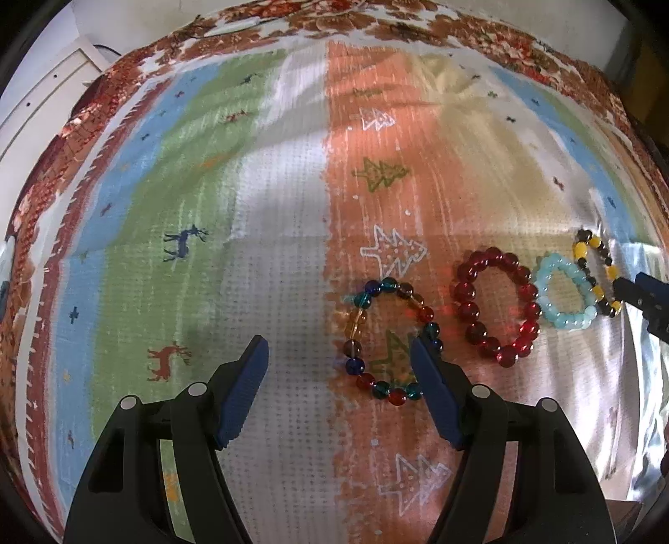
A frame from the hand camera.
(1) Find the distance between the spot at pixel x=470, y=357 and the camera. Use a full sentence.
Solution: The camera depth at the spot at pixel x=470, y=357 is 12.8 centimetres.
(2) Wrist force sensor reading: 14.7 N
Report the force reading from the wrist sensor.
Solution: The wrist force sensor reads 14.7 N.
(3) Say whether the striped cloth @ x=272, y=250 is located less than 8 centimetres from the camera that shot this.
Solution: no
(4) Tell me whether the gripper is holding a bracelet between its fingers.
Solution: No, there is no bracelet between the gripper's fingers.
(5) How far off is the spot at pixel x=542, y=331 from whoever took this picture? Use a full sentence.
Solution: The estimated depth of the spot at pixel x=542, y=331 from the camera is 13.0 centimetres.
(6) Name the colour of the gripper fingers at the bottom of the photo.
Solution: Black with dark blue pads
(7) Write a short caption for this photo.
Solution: Beaded bracelets on a striped tablecloth
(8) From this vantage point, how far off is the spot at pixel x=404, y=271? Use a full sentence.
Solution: The picture puts the spot at pixel x=404, y=271 at a depth of 15.0 centimetres.
